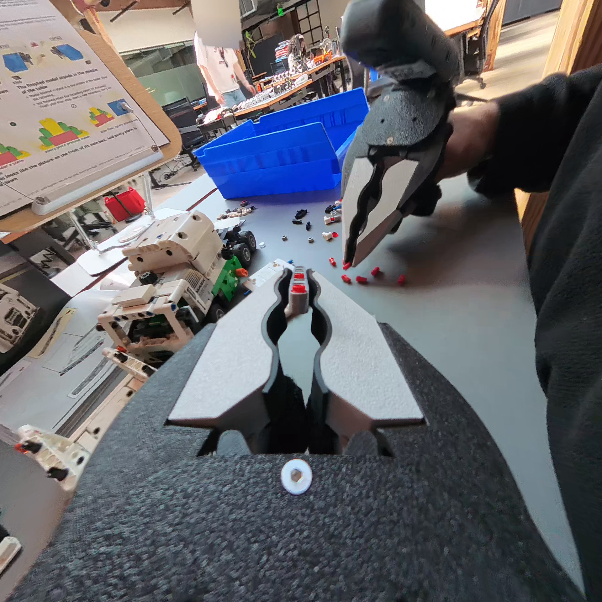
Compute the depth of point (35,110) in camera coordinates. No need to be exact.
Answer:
38 cm
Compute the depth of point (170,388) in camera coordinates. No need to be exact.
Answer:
7 cm
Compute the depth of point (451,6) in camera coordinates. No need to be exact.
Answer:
258 cm
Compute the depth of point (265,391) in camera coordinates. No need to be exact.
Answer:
7 cm
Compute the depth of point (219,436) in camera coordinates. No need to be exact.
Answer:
6 cm
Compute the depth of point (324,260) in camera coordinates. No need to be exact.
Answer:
30 cm
